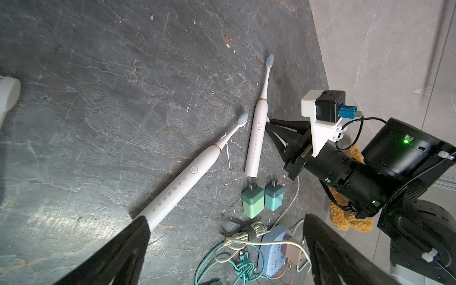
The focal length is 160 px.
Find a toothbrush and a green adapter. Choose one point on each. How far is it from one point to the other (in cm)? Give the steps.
Toothbrush: at (260, 115), depth ≈ 29.3 cm
Green adapter: at (254, 194), depth ≈ 30.5 cm
Difference in the image plane ≈ 14.1 cm
Depth difference = 30.5 − 29.3 = 1.2 cm
Straight-line distance = √(difference in the image plane² + depth difference²) = √(14.1² + 1.2²) = 14.2 cm
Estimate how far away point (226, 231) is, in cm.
30.4
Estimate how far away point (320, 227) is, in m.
0.08
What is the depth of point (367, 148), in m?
0.23
